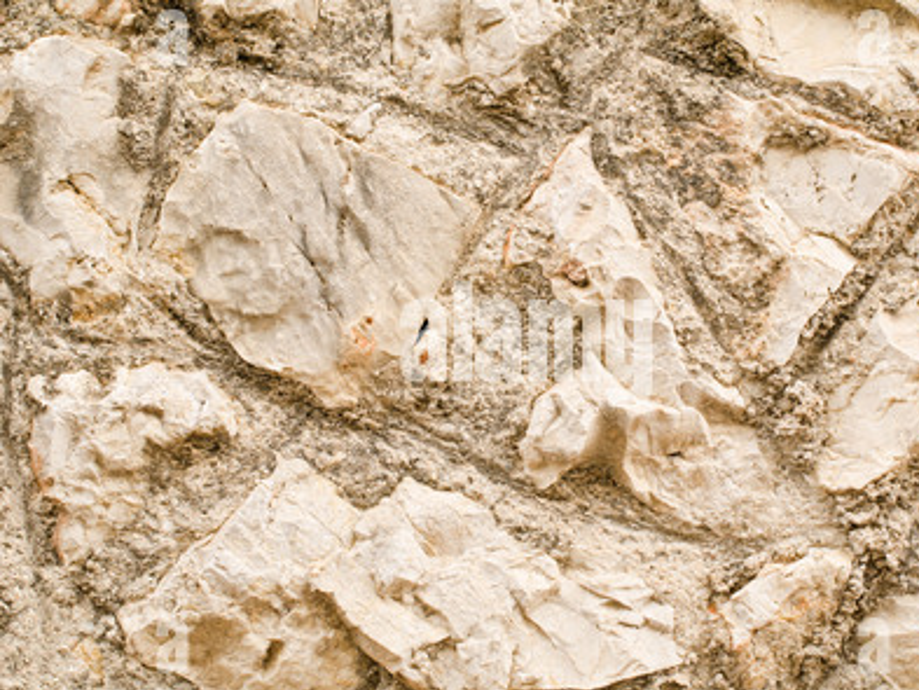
What length does the angular stone fragment seen at (637, 373) have, in m?
=> 0.250 metres
